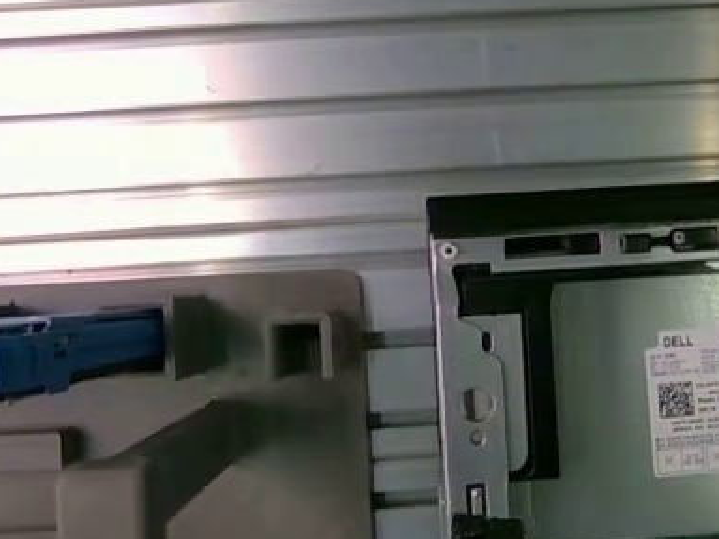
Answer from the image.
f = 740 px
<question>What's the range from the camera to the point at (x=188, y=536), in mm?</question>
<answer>374 millimetres</answer>
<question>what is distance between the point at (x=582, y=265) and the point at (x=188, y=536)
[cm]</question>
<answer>26.0 centimetres</answer>
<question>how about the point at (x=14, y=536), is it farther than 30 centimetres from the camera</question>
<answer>Yes</answer>
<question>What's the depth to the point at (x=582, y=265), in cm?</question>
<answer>20.0 centimetres</answer>
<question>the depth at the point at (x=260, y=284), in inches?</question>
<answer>14.7 inches</answer>
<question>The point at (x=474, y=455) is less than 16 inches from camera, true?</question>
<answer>Yes</answer>
